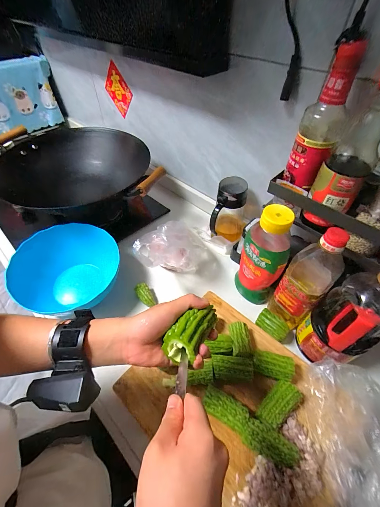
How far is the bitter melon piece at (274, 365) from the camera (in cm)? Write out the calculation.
Edges: (253, 361), (295, 371)
True size ~ 7.9 cm
Apparent size = sqrt((295 - 253)**2 + (371 - 361)**2) = 43 px
Focal length ~ 230 px
Distance from the camera = focal length * true size / apparent size = 230 * 7.9 / 43 = 42.3 cm
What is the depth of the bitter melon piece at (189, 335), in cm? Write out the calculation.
Edges: (210, 305), (174, 364)
True size ~ 8.4 cm
Apparent size = sqrt((210 - 174)**2 + (364 - 305)**2) = 69 px
Distance from the camera = focal length * true size / apparent size = 230 * 8.4 / 69 = 28.0 cm
